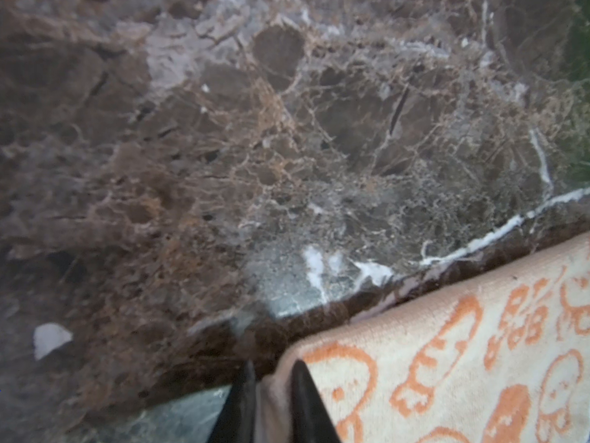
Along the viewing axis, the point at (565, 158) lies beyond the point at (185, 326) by three inches.
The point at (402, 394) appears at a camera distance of five inches.
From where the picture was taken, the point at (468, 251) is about five inches away.
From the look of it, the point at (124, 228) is three inches from the camera.
